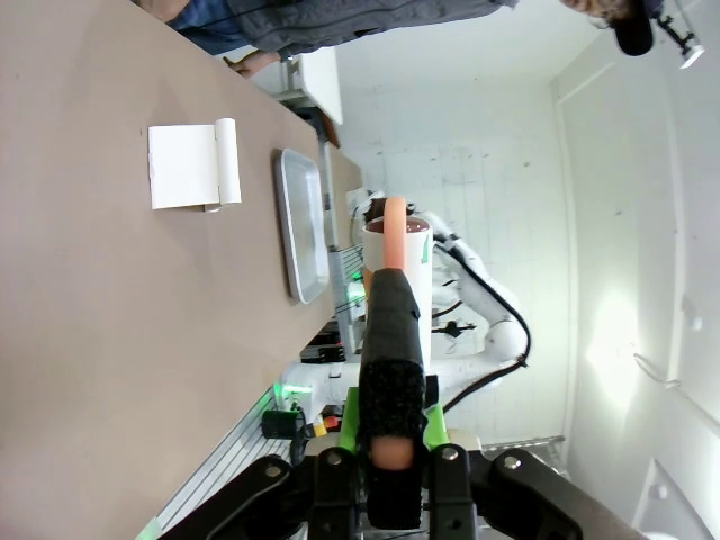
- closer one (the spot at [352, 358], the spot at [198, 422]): The spot at [198, 422]
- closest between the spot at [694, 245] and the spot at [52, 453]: The spot at [52, 453]
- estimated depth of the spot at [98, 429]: 31.5 centimetres
